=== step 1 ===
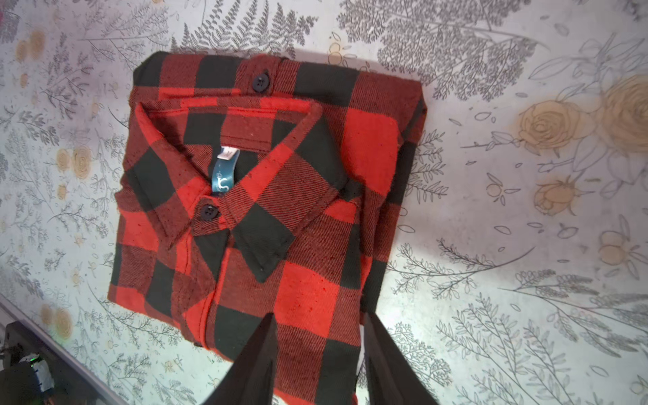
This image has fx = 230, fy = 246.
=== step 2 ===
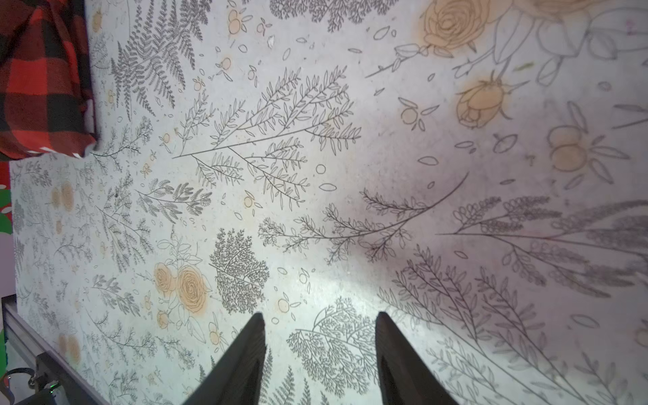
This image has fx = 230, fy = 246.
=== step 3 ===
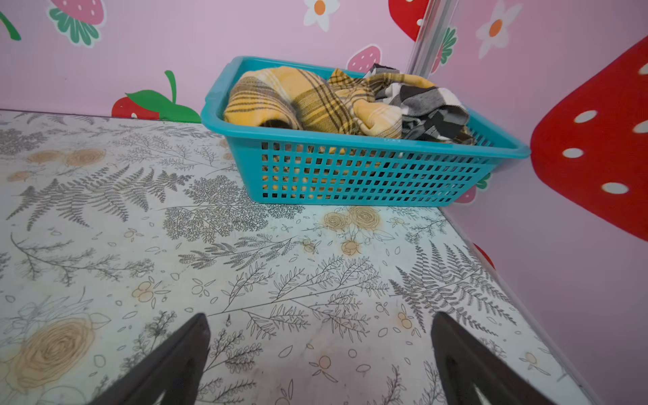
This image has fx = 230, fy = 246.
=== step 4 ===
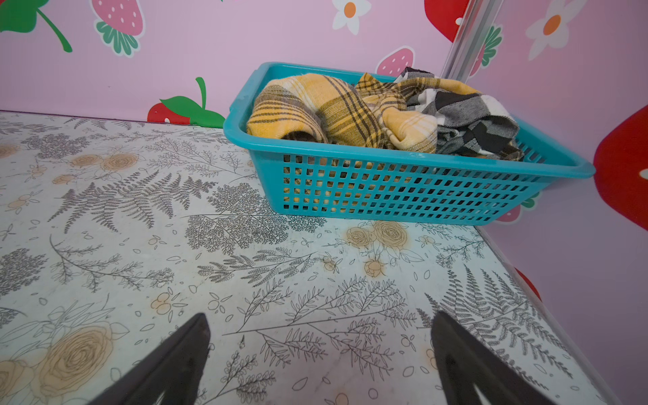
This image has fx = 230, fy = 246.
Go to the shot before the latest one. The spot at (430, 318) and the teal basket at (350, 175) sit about 148 millimetres from each other.
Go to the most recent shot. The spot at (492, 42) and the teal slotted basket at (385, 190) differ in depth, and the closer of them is the teal slotted basket at (385, 190).
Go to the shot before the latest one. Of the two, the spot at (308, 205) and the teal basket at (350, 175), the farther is the spot at (308, 205).
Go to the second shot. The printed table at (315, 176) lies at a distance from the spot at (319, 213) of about 22 millimetres.
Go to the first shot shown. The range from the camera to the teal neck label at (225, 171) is 161 millimetres.
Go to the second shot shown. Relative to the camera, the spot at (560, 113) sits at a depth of 91 millimetres.
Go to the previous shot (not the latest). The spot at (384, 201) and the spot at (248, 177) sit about 170 millimetres from each other.
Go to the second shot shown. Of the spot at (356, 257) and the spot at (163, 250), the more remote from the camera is the spot at (163, 250).
